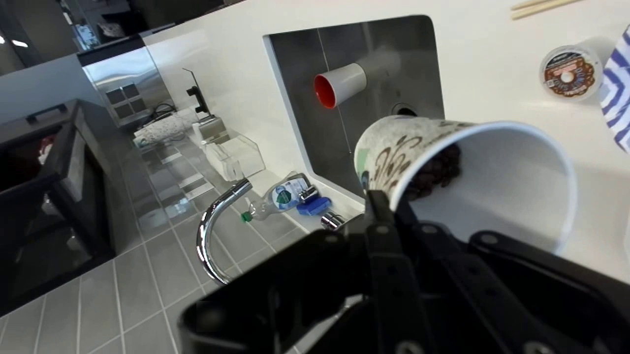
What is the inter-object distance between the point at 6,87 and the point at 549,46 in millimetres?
3035

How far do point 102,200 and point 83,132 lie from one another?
739mm

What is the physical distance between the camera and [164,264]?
1.073m

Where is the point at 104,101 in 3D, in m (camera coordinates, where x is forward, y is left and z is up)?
(2.549, 1.504, 0.546)

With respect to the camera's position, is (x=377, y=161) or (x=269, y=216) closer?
(x=377, y=161)

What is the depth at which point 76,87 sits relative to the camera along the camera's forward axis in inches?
98.99

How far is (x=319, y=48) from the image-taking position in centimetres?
96.9

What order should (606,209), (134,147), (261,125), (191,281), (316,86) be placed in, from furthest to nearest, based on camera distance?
(134,147), (261,125), (191,281), (316,86), (606,209)

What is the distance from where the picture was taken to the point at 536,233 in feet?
0.578

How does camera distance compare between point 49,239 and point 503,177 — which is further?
point 49,239

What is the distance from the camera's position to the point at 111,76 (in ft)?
8.297

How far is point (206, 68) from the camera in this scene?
58.08 inches

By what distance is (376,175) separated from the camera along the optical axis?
191 millimetres

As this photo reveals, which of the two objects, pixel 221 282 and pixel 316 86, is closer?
pixel 221 282

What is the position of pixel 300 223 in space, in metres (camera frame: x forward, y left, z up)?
(1.033, 0.050, -0.129)

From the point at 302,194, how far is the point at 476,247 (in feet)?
3.074

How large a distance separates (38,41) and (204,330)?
3.566m

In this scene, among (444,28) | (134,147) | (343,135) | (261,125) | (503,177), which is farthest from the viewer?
(134,147)

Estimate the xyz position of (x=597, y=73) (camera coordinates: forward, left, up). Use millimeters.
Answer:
(289, -224, 84)

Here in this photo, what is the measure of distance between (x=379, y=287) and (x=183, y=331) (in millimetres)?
47

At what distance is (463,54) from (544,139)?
0.316m

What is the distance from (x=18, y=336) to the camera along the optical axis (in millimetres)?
941

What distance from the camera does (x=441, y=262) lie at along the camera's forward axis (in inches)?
4.03
